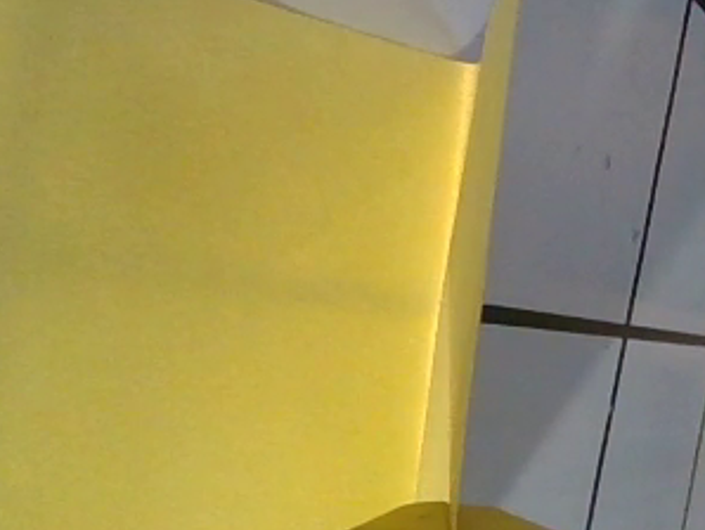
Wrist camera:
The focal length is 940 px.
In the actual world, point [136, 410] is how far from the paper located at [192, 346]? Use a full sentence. As the crow flies, point [136, 410] to the paper located at [192, 346] is 1.1cm.
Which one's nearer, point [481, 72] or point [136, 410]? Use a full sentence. Out of point [481, 72] and point [136, 410], closest to the camera is point [136, 410].
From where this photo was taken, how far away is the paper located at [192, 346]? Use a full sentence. From the viewpoint of this photo, the paper located at [192, 346] is 12.8cm away.
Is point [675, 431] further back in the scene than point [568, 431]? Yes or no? yes
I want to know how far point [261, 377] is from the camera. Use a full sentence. The camera sees point [261, 377] at a depth of 13.9cm.
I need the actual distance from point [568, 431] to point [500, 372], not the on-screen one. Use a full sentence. The actual distance between point [568, 431] and point [500, 372] is close to 4.8cm.
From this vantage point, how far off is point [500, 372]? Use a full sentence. Point [500, 372] appears at a camera distance of 20.2cm.
